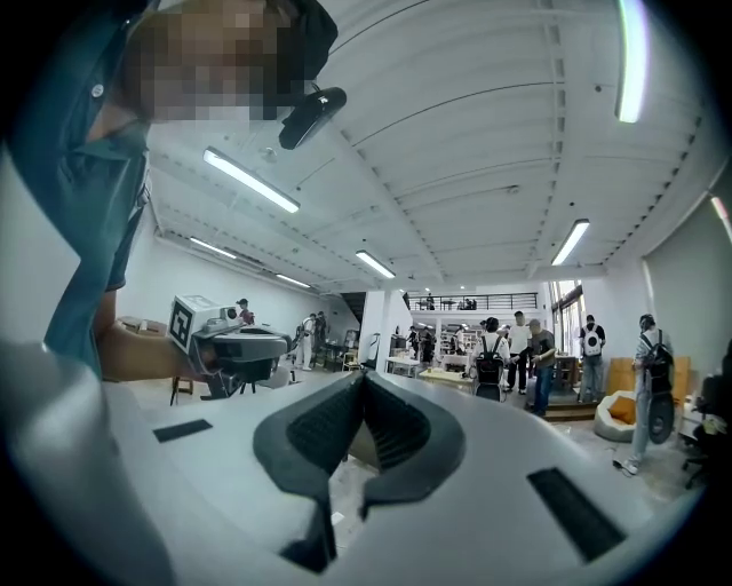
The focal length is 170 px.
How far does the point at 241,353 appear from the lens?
195 mm

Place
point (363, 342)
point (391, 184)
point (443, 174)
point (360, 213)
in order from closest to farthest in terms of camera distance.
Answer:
point (443, 174), point (391, 184), point (360, 213), point (363, 342)

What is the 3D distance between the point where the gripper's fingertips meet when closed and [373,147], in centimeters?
182.2

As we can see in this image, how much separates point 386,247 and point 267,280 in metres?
3.814

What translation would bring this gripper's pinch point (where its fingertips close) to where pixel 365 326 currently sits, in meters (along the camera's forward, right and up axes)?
(5.181, -0.091, -1.155)

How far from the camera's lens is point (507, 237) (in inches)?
85.36

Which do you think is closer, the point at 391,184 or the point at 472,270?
the point at 391,184

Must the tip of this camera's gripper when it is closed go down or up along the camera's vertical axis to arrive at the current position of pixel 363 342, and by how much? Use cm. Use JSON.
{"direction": "down", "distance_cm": 164.8}

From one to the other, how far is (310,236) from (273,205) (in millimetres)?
940

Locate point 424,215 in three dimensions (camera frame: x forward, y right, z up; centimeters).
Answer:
(215.0, 76.3, 98.4)

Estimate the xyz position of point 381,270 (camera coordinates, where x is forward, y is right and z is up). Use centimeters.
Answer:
(342.7, 26.1, 35.9)

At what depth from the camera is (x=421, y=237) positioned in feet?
8.727

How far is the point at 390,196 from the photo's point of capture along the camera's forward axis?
1.869 metres

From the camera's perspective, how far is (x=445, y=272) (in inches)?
153.17

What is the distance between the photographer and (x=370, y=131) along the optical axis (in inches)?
45.78

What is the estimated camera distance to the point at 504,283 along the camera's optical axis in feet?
10.600

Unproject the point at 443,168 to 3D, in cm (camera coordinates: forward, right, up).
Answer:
(141.0, 73.9, 118.4)

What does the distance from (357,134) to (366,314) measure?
15.387ft

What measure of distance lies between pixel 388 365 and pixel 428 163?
4502 mm

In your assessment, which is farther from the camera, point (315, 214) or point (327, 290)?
point (327, 290)

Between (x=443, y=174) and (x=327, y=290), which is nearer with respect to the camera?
(x=443, y=174)

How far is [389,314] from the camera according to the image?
184.32 inches

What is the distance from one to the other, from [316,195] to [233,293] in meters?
3.931

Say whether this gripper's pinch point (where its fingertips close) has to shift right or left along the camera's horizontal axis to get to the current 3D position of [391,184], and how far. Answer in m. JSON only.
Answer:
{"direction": "right", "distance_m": 0.267}

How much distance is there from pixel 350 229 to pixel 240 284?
12.254 ft

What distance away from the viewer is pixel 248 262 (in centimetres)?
418.3

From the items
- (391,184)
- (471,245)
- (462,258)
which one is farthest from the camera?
(462,258)
